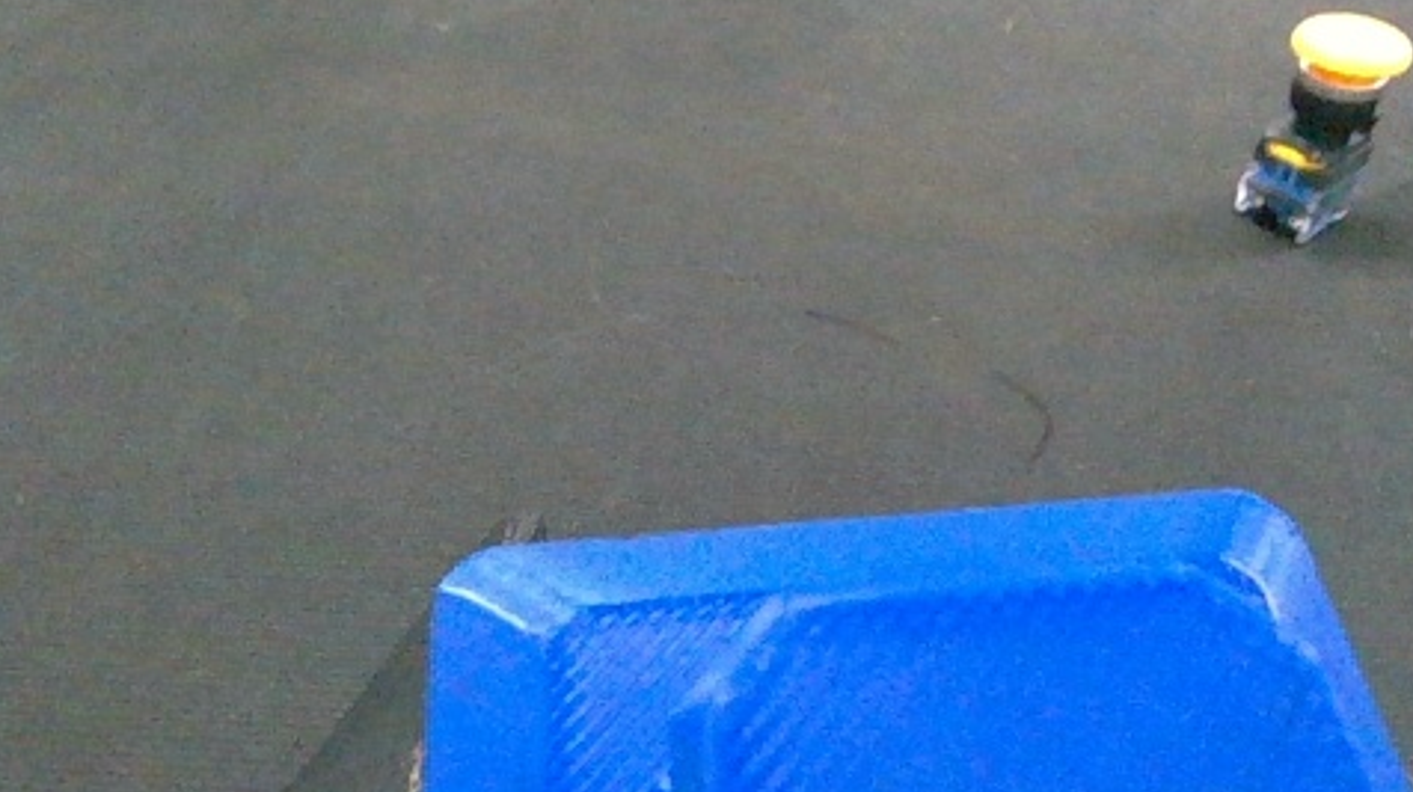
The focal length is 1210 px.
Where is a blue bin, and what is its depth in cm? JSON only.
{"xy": [1037, 746], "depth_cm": 6.5}
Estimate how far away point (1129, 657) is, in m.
0.07
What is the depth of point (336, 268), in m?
0.46
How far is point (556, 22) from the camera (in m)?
0.61
